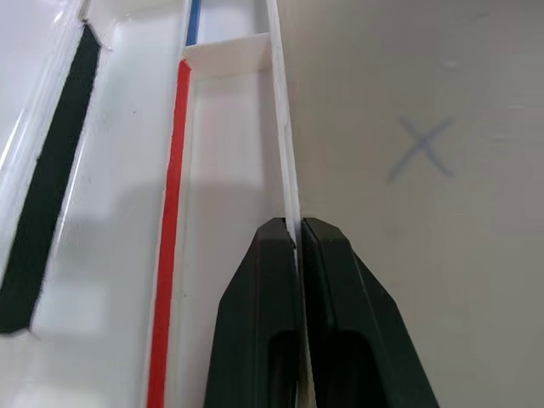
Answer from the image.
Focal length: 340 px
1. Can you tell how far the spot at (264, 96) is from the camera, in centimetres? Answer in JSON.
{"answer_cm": 13.3}
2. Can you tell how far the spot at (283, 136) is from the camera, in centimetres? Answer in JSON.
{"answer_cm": 10.5}
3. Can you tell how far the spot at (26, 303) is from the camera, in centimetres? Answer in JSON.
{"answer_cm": 10.2}
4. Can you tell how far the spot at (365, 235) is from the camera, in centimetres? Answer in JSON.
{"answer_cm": 10.3}
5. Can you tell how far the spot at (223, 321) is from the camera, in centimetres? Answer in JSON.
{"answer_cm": 6.2}
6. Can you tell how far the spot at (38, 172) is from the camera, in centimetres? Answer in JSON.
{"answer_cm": 11.1}
